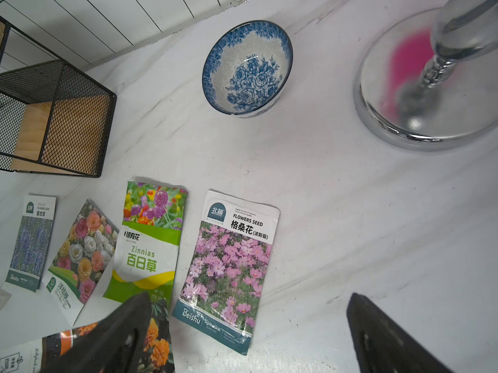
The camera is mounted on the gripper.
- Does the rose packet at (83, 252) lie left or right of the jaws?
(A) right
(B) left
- B
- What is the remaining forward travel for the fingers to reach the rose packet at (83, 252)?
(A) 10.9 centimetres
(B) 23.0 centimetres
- B
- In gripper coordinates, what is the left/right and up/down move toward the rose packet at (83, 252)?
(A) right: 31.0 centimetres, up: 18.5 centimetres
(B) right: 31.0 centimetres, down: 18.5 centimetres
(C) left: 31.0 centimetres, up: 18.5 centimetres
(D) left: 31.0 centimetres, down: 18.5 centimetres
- D
